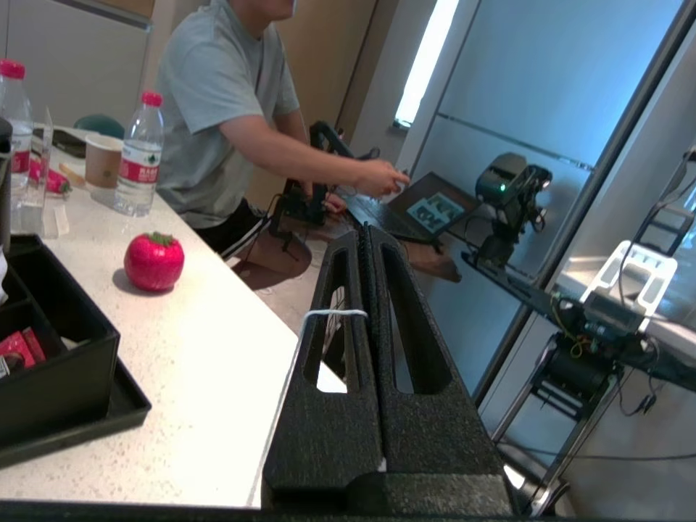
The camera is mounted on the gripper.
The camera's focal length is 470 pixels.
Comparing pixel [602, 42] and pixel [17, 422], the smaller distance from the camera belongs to pixel [17, 422].
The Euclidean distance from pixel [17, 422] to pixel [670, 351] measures 120 centimeters.
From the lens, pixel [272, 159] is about 104 centimeters away.
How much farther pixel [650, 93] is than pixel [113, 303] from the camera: 78 centimeters.
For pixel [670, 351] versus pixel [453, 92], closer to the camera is pixel [670, 351].
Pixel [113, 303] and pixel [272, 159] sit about 57 centimeters from each other.
